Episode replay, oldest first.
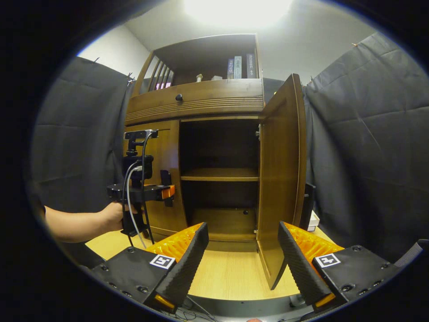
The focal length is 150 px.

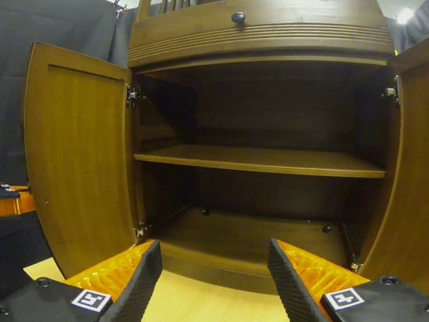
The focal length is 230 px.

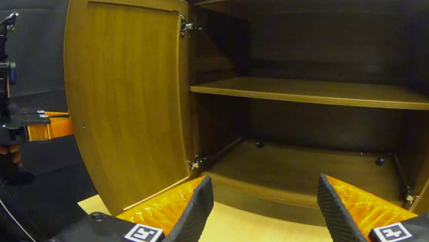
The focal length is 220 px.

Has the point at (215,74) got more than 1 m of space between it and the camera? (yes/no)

No

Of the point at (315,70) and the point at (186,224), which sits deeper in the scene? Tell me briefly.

The more distant is the point at (315,70).

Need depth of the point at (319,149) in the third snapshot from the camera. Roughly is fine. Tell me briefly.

The depth is 0.72 m.

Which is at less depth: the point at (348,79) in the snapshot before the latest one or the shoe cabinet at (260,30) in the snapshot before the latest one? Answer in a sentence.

The nearer one is the shoe cabinet at (260,30) in the snapshot before the latest one.

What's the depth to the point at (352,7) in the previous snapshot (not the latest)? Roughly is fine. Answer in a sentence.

The camera is 0.25 m from the point at (352,7) in the previous snapshot (not the latest).

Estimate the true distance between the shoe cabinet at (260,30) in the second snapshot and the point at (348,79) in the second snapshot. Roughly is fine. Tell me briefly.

0.30 m

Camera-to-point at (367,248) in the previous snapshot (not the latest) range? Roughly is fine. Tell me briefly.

Roughly 0.32 m.

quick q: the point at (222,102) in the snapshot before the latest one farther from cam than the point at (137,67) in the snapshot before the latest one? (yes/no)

Yes

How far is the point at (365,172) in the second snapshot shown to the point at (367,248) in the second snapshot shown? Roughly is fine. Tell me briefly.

0.17 m or so.

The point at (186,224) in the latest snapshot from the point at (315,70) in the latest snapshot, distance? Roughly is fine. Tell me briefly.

My estimate is 0.68 m.

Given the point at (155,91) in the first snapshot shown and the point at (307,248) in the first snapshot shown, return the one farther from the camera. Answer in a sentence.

The point at (155,91) in the first snapshot shown, it's more distant.

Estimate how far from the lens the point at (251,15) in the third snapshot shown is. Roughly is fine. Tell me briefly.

Depth: 0.63 m.

